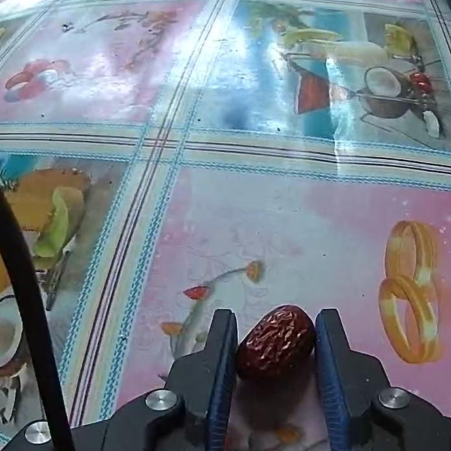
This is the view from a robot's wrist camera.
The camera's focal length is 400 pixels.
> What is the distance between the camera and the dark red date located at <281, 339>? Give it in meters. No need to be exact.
0.11 m
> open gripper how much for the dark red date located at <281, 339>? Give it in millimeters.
18 mm
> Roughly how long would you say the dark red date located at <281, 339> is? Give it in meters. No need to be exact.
0.03 m
